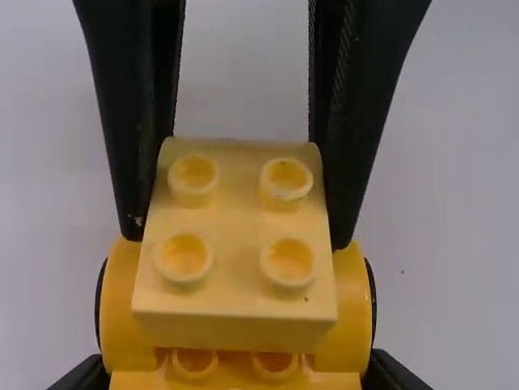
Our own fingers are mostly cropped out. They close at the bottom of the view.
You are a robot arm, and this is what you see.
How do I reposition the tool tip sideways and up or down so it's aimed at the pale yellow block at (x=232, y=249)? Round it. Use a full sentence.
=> The planar move that aligns the end effector with the pale yellow block at (x=232, y=249) is 0 centimeters to the left and 4 centimeters up.
